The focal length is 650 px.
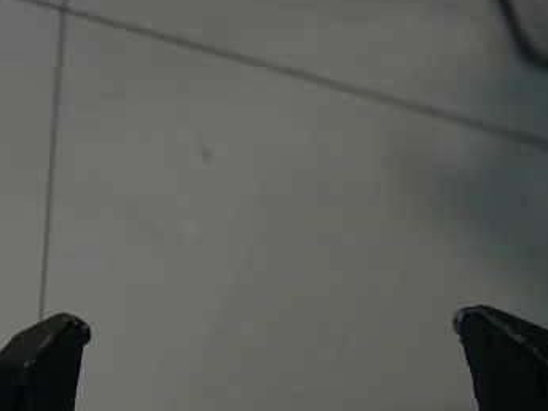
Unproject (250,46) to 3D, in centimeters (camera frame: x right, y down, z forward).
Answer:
(-2.5, -16.1, 67.2)

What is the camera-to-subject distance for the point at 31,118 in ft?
2.437

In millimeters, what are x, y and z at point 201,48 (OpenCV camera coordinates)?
(-76, -162, 681)

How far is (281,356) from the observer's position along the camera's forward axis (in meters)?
0.811

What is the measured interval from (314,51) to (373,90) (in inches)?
2.75

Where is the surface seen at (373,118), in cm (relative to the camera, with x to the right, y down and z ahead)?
(10.0, -8.7, 68.1)

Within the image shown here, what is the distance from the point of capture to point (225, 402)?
84.5 centimetres

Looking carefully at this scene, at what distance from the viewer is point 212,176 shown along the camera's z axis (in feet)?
2.413

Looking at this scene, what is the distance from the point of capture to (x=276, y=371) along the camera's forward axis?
0.819 metres

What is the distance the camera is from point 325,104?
0.682 m

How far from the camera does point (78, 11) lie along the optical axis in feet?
2.250

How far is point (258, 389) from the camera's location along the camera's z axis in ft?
2.726

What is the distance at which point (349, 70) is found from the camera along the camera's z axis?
0.666 meters
